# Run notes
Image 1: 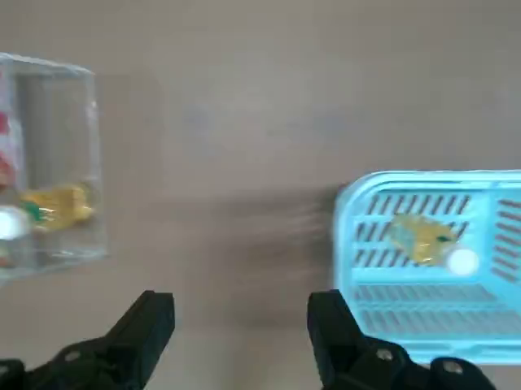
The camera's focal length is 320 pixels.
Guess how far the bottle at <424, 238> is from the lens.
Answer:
Roughly 43.7 cm
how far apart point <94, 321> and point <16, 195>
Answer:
Roughly 26.6 cm
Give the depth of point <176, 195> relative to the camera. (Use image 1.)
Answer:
Roughly 53.9 cm
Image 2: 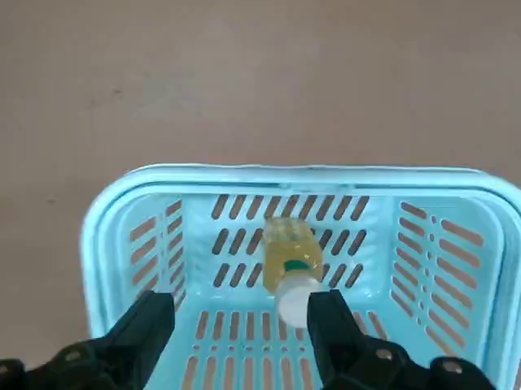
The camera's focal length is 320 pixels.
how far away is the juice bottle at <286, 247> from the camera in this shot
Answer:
Roughly 30.5 cm
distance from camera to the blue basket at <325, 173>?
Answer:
Roughly 20.8 cm
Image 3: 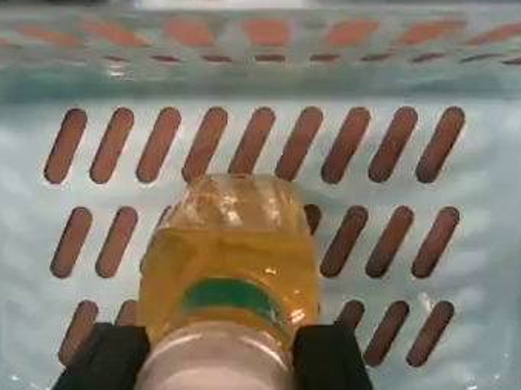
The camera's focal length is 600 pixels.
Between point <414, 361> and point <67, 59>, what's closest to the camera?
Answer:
Point <67, 59>
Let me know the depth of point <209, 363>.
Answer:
Roughly 11.8 cm
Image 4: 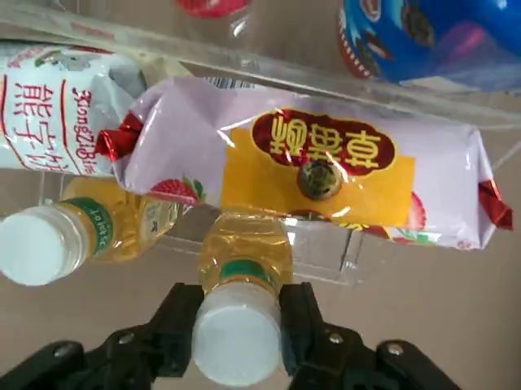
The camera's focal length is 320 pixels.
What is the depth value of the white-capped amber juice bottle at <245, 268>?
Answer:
Roughly 14.3 cm
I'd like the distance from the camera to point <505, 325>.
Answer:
Roughly 33.7 cm
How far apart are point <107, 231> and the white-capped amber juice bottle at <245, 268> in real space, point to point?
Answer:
Roughly 10.4 cm
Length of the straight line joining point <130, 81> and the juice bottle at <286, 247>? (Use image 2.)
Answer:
Roughly 25.9 cm
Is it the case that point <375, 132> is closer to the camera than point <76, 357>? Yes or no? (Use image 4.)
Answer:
No
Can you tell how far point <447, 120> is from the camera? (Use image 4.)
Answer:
Roughly 14.3 cm
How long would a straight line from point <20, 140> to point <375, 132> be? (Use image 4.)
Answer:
Roughly 15.8 cm
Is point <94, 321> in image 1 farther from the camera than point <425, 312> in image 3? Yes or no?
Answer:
Yes
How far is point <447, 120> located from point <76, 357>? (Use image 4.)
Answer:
Roughly 16.8 cm
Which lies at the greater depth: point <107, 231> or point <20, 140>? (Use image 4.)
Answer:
Point <107, 231>
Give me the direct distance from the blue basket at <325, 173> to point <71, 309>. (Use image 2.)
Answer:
Roughly 40.6 cm
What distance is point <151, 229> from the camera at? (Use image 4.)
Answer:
Roughly 24.8 cm
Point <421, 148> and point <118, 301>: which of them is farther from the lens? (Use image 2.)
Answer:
Point <421, 148>
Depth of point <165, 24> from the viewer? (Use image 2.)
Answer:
Roughly 34.8 cm
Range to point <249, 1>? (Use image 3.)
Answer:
Roughly 10.5 cm
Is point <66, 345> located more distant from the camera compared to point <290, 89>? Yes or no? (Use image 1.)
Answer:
Yes
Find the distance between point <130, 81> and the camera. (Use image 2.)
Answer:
Roughly 36.1 cm
